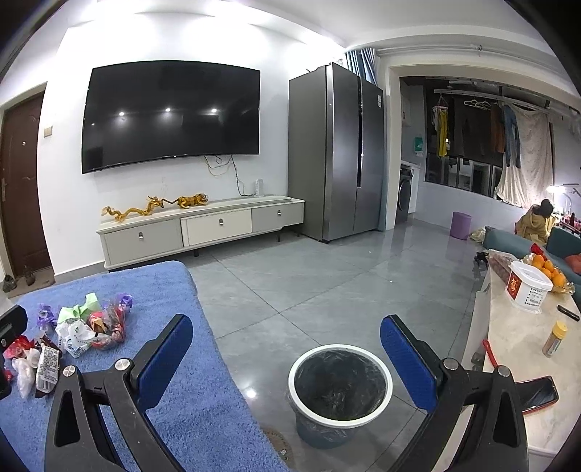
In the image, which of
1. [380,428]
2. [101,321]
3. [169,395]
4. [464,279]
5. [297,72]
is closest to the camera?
[169,395]

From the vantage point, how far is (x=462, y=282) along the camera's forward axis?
137.0 cm

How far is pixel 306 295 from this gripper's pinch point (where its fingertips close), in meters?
1.174

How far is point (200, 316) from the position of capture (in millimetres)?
347

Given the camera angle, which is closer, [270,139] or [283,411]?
[283,411]

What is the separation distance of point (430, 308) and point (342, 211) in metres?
1.244

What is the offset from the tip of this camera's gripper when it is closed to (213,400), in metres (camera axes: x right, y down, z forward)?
(-0.084, 0.128, 0.072)

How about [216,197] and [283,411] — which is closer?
[283,411]

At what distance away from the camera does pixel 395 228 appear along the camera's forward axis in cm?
273.9

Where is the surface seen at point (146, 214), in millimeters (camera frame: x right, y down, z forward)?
(-1050, -290, 1423)

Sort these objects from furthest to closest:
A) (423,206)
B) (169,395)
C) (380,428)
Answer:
(423,206) → (380,428) → (169,395)

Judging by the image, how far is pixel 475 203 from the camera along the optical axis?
96.05 inches

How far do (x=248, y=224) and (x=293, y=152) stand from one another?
917 millimetres

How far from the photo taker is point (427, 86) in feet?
7.995

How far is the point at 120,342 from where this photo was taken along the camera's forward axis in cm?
25.0

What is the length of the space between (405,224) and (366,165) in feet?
4.682

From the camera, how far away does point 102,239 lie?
1.125m

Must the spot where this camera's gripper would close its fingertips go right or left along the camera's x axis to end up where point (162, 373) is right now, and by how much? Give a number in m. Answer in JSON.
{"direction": "left", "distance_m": 0.054}

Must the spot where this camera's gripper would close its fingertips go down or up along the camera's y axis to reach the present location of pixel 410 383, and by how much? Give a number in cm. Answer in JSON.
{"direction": "down", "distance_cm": 2.0}

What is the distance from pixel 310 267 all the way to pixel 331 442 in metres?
1.295

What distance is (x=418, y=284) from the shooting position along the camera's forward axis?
54.19 inches

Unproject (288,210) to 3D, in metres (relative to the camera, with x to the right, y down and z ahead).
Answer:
(0.018, -0.404, 2.063)

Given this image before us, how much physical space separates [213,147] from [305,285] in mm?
1325

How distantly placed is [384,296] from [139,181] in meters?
1.927

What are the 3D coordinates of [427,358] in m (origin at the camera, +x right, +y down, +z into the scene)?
(0.057, 0.043, 0.070)

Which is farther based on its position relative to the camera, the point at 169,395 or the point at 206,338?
the point at 206,338

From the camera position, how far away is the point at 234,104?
5.224ft
